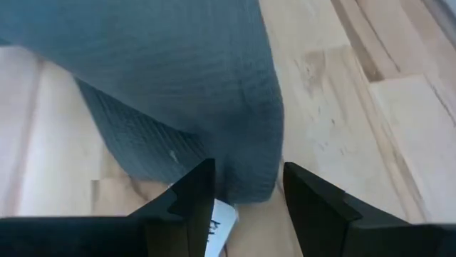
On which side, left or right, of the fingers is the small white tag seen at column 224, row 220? Left.
